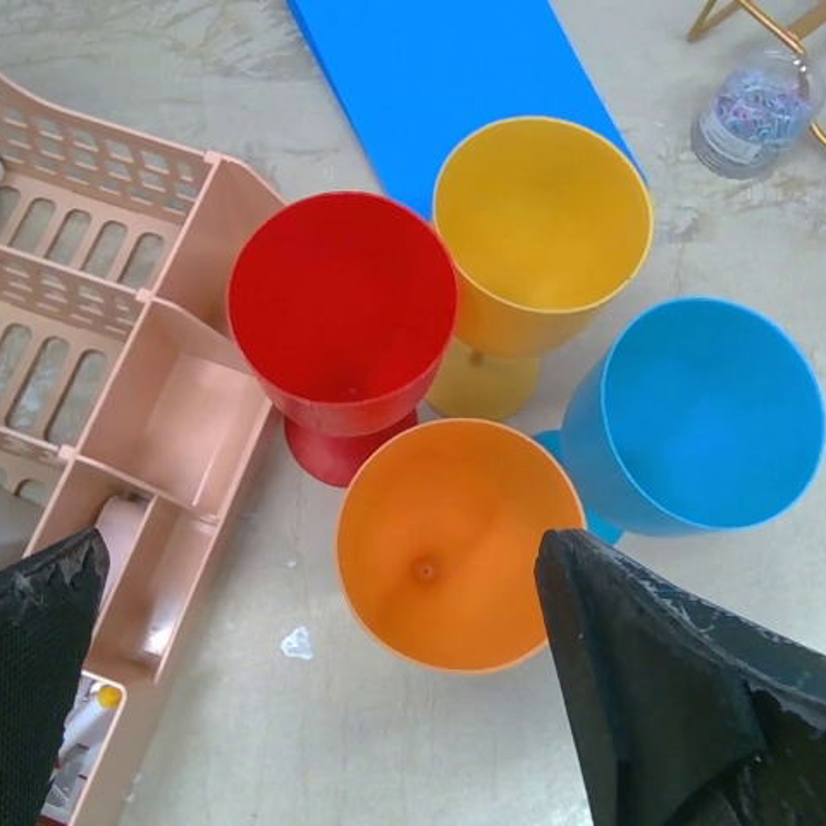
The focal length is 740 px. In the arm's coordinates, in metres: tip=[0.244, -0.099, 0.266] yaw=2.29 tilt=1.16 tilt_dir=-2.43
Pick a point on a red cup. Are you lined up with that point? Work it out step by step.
Red cup: pixel (341, 291)
Going straight down, the gripper lands at: (339, 592)
Offset right in the picture: about -0.002 m
Offset up in the picture: about 0.130 m
Picture right, in the arm's axes = (cos(yaw), sin(yaw)) = (cos(2.29), sin(2.29)) = (-0.659, 0.752)
Picture up, in the arm's axes = (-sin(yaw), cos(yaw)) = (-0.752, -0.659)
Move = offset right * picture right + offset up * picture up = -0.002 * (-0.659, 0.752) + 0.130 * (-0.752, -0.659) = (-0.096, -0.087) m
New position = tip + move = (0.244, -0.099) + (-0.096, -0.087) = (0.148, -0.186) m
Length of the move = sqrt((-0.096)^2 + (-0.087)^2) = 0.130 m
Lined up (within 0.02 m)? 0.130 >= 0.02, so no
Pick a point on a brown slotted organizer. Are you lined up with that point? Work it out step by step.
Brown slotted organizer: pixel (38, 357)
Going straight down, the gripper lands at: (339, 592)
Offset right in the picture: about -0.175 m
Offset up in the picture: about 0.144 m
Picture right, in the arm's axes = (cos(yaw), sin(yaw)) = (cos(2.29), sin(2.29)) = (-0.659, 0.752)
Picture up, in the arm's axes = (-sin(yaw), cos(yaw)) = (-0.752, -0.659)
Move = offset right * picture right + offset up * picture up = -0.175 * (-0.659, 0.752) + 0.144 * (-0.752, -0.659) = (0.007, -0.226) m
New position = tip + move = (0.244, -0.099) + (0.007, -0.226) = (0.251, -0.325) m
Length of the move = sqrt(0.007^2 + (-0.226)^2) = 0.226 m
Lined up (within 0.02 m)? 0.226 >= 0.02, so no
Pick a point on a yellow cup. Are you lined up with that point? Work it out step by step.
Yellow cup: pixel (544, 207)
Going straight down, the gripper lands at: (339, 592)
Offset right in the picture: about 0.087 m
Offset up in the picture: about 0.171 m
Picture right, in the arm's axes = (cos(yaw), sin(yaw)) = (cos(2.29), sin(2.29)) = (-0.659, 0.752)
Picture up, in the arm's axes = (-sin(yaw), cos(yaw)) = (-0.752, -0.659)
Move = offset right * picture right + offset up * picture up = 0.087 * (-0.659, 0.752) + 0.171 * (-0.752, -0.659) = (-0.186, -0.047) m
New position = tip + move = (0.244, -0.099) + (-0.186, -0.047) = (0.058, -0.146) m
Length of the move = sqrt((-0.186)^2 + (-0.047)^2) = 0.192 m
Lined up (within 0.02 m)? 0.192 >= 0.02, so no
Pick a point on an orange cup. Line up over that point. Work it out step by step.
Orange cup: pixel (458, 494)
Going straight down, the gripper lands at: (339, 592)
Offset right in the picture: about 0.049 m
Offset up in the picture: about 0.046 m
Picture right, in the arm's axes = (cos(yaw), sin(yaw)) = (cos(2.29), sin(2.29)) = (-0.659, 0.752)
Picture up, in the arm's axes = (-sin(yaw), cos(yaw)) = (-0.752, -0.659)
Move = offset right * picture right + offset up * picture up = 0.049 * (-0.659, 0.752) + 0.046 * (-0.752, -0.659) = (-0.067, 0.007) m
New position = tip + move = (0.244, -0.099) + (-0.067, 0.007) = (0.177, -0.092) m
Length of the move = sqrt((-0.067)^2 + 0.007^2) = 0.067 m
Already lined up (within 0.02 m)? 0.067 >= 0.02, so no
